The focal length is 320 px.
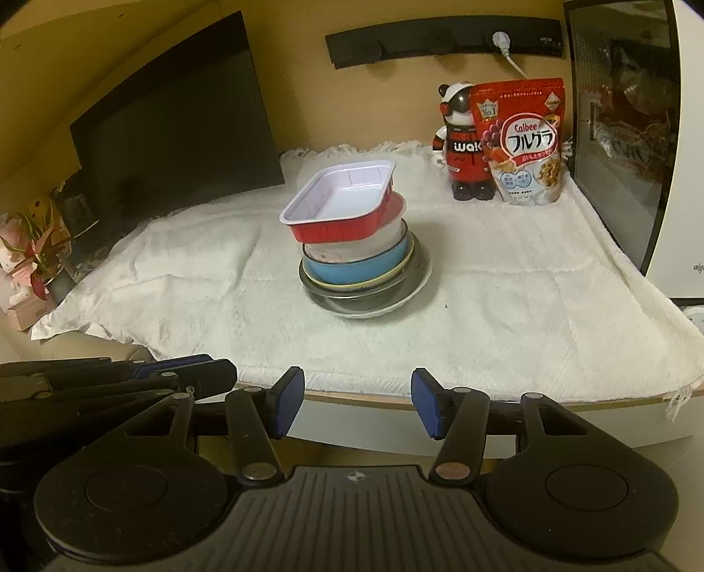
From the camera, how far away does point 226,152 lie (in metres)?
0.668

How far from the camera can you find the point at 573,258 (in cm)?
44.1

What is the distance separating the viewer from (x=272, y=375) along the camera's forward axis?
41.9cm

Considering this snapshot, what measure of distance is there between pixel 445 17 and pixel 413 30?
0.239 feet

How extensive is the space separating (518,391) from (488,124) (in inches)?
17.71

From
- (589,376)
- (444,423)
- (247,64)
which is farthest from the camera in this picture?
(247,64)

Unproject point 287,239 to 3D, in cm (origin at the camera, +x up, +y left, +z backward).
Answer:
(11.0, 13.9, -65.5)

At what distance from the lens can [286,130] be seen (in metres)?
0.733

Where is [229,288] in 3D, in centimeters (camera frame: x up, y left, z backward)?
(1.0, 23.0, -56.9)

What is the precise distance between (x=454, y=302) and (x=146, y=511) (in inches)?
17.28

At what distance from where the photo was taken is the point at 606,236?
403mm

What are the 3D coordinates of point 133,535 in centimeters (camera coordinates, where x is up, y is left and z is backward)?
(-3.7, 3.4, -3.2)

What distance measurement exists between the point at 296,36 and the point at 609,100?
638mm

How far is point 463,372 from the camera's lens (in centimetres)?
36.5

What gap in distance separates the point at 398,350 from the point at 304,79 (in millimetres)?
630

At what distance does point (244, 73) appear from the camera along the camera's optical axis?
548 mm

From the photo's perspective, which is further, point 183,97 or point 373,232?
point 183,97

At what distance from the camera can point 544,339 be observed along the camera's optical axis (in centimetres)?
36.4

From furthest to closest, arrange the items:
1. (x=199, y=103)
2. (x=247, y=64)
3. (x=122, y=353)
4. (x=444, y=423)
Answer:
(x=199, y=103) > (x=247, y=64) > (x=122, y=353) > (x=444, y=423)

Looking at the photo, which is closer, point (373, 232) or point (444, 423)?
point (444, 423)

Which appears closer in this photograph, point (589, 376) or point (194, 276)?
point (589, 376)

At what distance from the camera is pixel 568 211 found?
1.733 ft

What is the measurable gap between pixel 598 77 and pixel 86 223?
1468 millimetres
